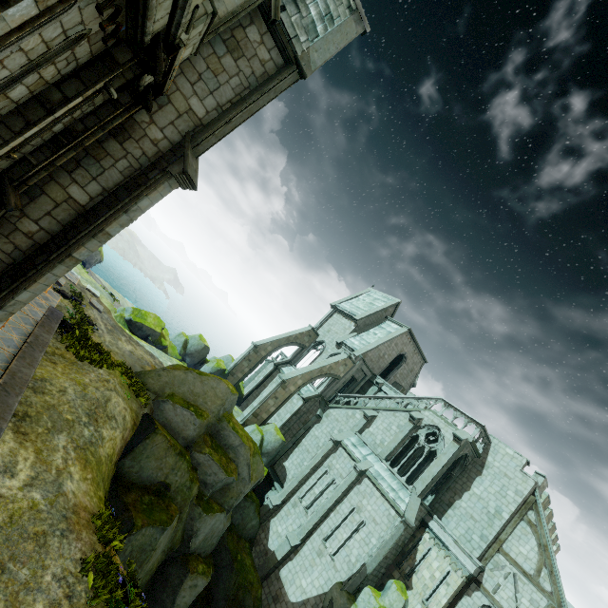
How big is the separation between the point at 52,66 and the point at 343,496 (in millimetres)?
24887

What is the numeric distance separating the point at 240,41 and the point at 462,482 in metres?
27.6

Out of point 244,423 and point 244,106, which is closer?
point 244,106

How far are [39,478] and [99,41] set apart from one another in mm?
10212

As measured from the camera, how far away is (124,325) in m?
23.4

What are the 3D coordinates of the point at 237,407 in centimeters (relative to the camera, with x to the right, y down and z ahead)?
(-695, 1085, 3200)

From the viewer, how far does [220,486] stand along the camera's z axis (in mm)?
16938

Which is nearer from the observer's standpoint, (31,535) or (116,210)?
(31,535)

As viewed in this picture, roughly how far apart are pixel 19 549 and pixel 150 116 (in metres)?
11.5

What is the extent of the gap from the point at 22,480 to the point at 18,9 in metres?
9.83

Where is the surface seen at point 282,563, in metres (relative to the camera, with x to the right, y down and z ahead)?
(-1.43, 17.39, 20.34)

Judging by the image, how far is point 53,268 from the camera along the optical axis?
29.8ft

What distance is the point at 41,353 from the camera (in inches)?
457

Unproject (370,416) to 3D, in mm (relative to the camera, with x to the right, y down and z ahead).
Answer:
(5453, 9298, 25109)

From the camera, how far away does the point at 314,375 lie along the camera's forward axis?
27.6 meters

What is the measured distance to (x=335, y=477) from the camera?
22.7 m

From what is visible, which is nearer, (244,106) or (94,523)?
(94,523)

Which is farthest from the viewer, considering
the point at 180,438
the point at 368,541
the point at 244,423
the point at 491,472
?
the point at 244,423

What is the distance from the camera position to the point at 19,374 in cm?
991

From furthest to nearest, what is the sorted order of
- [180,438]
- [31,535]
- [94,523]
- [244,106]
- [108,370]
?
[180,438] > [108,370] > [244,106] > [94,523] > [31,535]

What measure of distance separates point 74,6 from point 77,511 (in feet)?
36.3

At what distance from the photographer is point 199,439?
17078 mm

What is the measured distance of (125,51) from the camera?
18.1ft
